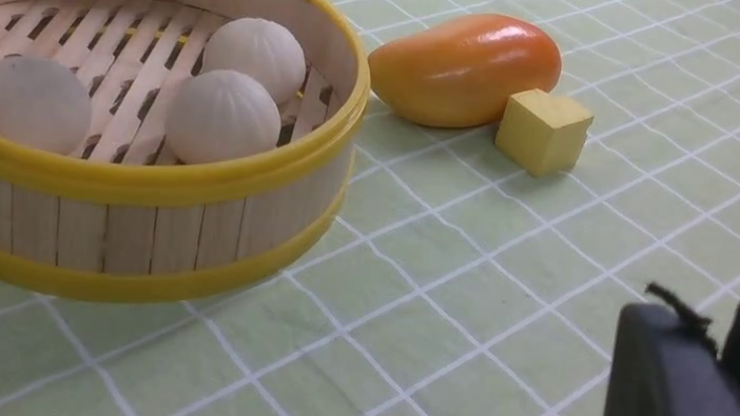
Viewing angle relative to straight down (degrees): 53 degrees
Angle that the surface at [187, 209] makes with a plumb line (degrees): 7 degrees
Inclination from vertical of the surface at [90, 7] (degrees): 82 degrees
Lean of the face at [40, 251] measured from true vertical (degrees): 3 degrees
